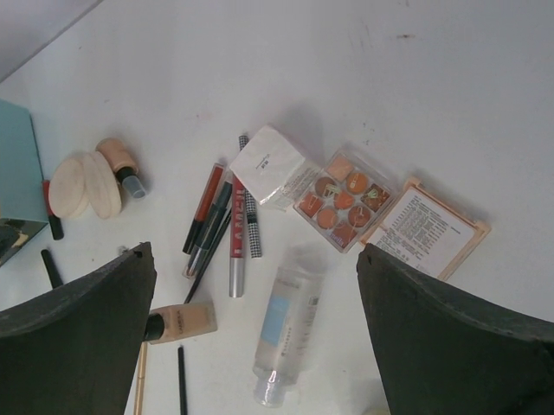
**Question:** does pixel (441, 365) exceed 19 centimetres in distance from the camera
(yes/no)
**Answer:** no

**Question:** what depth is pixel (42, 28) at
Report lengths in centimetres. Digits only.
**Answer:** 62.5

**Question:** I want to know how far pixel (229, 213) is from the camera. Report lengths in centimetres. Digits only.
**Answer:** 39.0

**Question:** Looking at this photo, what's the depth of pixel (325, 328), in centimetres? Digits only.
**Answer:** 32.8

